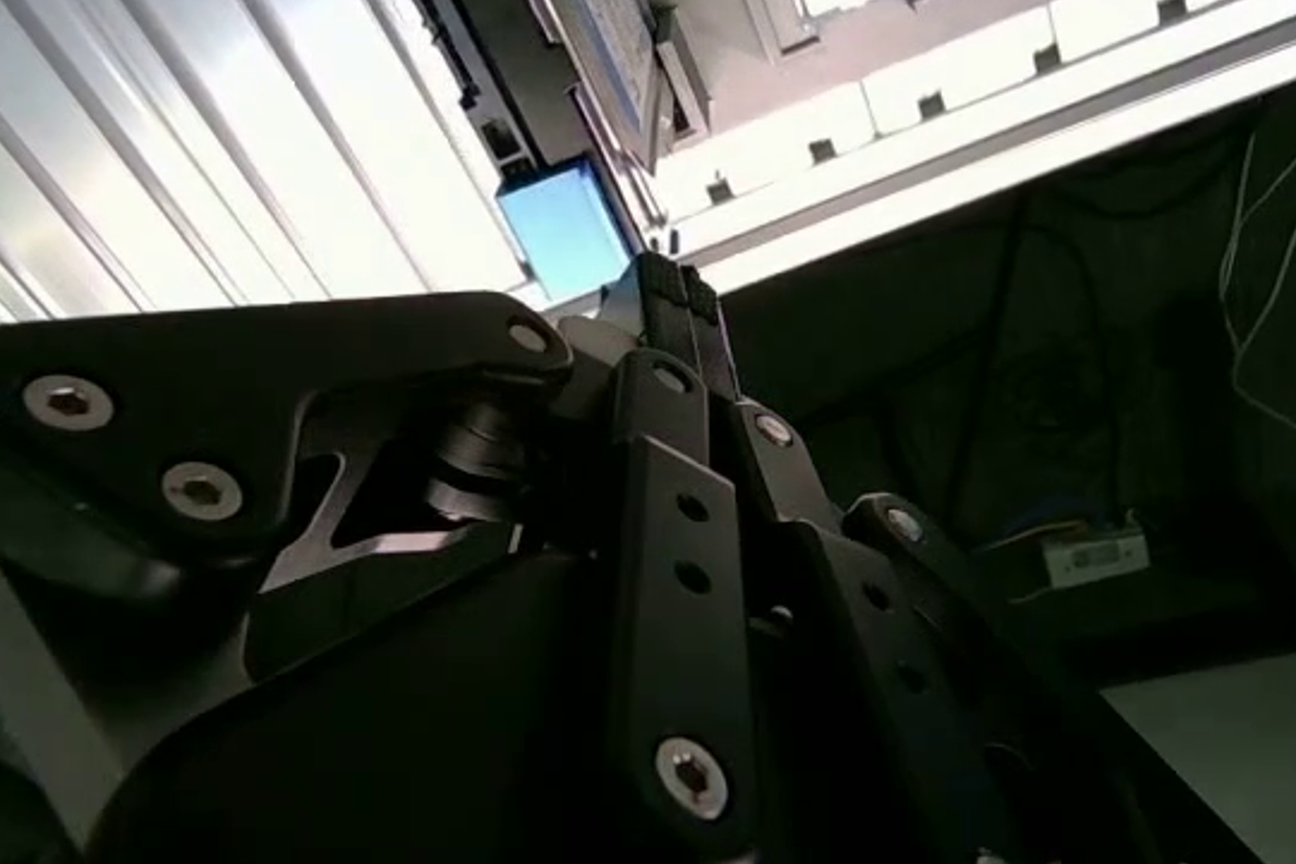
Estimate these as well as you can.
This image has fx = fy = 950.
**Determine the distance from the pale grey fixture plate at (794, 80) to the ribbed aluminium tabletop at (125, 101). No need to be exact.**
10 inches.

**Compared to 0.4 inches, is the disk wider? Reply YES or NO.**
YES.

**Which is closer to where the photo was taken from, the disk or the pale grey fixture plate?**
The disk.

